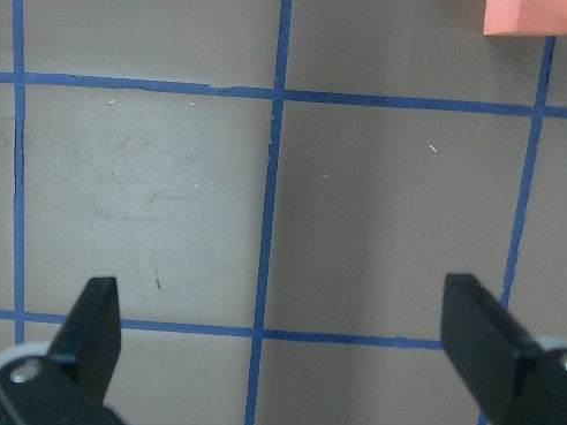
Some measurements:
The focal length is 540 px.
Does reaching the orange block seen at (543, 4) mean moving the hand left or right?
Answer:
Right.
Suppose you drive the end effector forward by 37 cm. Would you still come up short of the orange block seen at (543, 4)? (yes/no)
Answer:
No.
